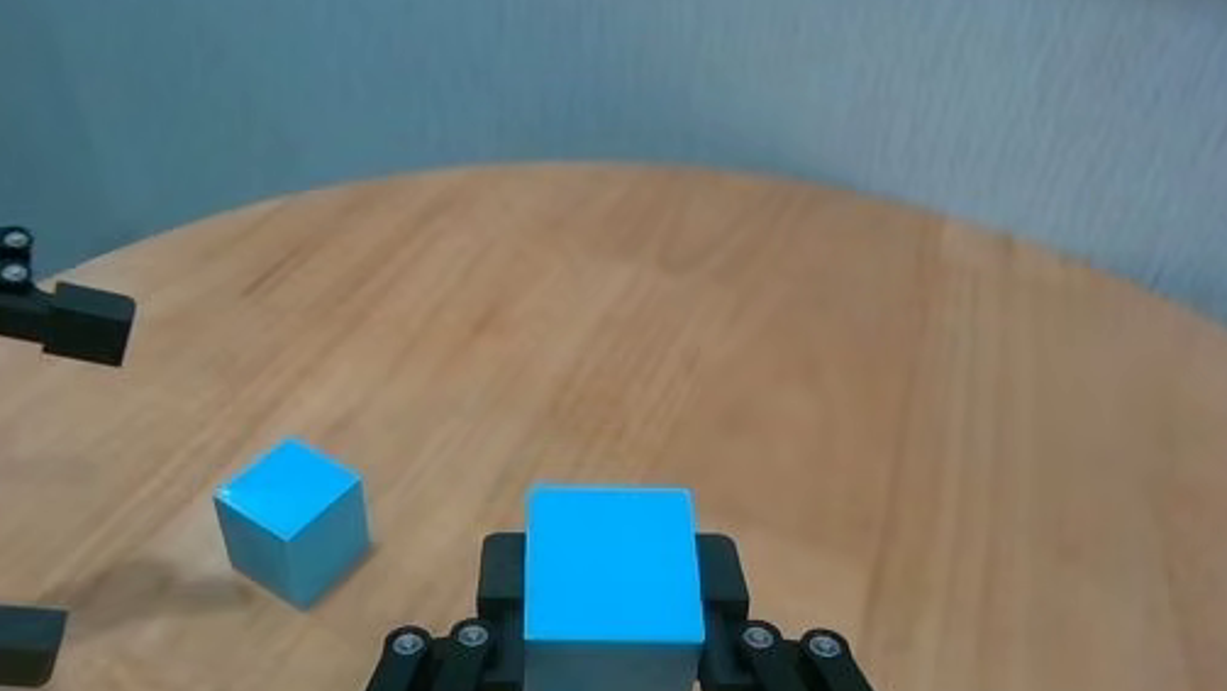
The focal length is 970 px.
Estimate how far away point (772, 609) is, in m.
0.278
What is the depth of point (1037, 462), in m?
0.328
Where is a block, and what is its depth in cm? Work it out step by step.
Position in the image: (291, 513)
Edge pixels: (256, 464), (337, 580)
Apparent size = sqrt((337 - 256)^2 + (580 - 464)^2) = 141 px
Actual size ≈ 4.2 cm
Depth = focal length * actual size / apparent size = 970 * 4.2 / 141 = 28.9 cm
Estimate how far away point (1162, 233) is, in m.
0.416
